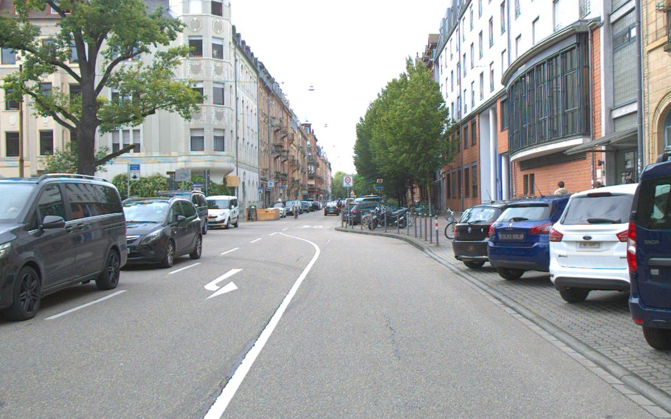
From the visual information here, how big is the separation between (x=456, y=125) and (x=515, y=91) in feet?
82.8

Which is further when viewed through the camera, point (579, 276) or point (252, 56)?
point (252, 56)

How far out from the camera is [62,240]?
10274mm

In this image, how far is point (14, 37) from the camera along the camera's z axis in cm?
4024

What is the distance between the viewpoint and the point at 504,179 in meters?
42.7

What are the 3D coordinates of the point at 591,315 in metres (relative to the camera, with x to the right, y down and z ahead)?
(3.21, 1.27, 8.61)

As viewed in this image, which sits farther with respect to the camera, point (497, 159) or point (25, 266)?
point (497, 159)

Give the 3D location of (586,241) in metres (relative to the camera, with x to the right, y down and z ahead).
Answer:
(3.24, 0.40, 8.83)

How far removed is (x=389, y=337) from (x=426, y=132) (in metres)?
45.0

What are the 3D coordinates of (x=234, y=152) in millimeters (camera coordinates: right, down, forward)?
(-9321, -5097, 64884)

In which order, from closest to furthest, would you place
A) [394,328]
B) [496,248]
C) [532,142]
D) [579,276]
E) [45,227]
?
[394,328] → [579,276] → [45,227] → [496,248] → [532,142]

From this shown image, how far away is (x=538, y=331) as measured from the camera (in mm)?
7991

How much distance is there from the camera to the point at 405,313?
9444 millimetres

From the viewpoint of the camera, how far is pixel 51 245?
997 cm

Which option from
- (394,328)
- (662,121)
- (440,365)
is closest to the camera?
(440,365)

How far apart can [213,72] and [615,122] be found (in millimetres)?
38920

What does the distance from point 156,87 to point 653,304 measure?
3884 centimetres

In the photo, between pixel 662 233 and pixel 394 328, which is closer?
pixel 662 233

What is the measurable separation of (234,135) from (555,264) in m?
57.3

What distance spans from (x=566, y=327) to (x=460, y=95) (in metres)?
50.8

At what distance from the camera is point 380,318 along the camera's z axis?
29.6 ft

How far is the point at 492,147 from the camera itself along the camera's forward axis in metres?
46.3

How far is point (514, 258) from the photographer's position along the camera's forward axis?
11.7 metres
